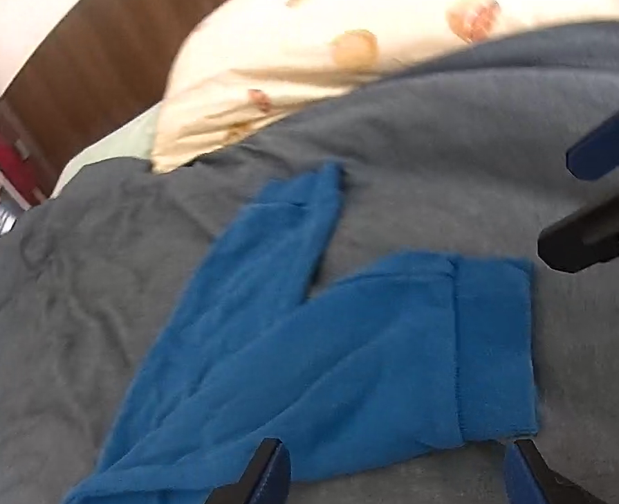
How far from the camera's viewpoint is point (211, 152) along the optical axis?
554mm

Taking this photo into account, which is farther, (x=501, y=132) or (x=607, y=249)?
(x=501, y=132)

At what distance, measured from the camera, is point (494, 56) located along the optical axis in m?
0.337

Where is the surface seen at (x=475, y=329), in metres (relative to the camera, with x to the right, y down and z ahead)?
(0.083, 0.038, 0.199)

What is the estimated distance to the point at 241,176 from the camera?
1.494 ft

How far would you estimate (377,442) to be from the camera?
0.191 m

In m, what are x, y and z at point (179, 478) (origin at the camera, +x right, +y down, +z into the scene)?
(-0.083, 0.128, 0.219)

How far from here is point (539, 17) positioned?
1.036 ft

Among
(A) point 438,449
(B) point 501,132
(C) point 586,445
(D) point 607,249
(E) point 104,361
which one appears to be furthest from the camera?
(E) point 104,361

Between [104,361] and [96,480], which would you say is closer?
[96,480]

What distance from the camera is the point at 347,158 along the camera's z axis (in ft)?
1.256

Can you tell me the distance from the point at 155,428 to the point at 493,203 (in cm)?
28.8

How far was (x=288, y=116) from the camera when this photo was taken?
0.500 m

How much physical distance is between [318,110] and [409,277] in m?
0.283

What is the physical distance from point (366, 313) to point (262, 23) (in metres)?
0.455

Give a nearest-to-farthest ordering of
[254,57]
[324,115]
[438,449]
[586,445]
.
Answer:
[586,445] < [438,449] < [324,115] < [254,57]

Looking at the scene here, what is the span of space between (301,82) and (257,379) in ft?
1.220

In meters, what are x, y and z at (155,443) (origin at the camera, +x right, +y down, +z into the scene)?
(-0.108, 0.120, 0.251)

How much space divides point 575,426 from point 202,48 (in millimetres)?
647

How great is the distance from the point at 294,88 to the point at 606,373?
455mm

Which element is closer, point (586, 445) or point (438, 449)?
point (586, 445)

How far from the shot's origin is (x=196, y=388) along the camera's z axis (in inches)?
11.52

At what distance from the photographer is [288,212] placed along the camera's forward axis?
37.3cm
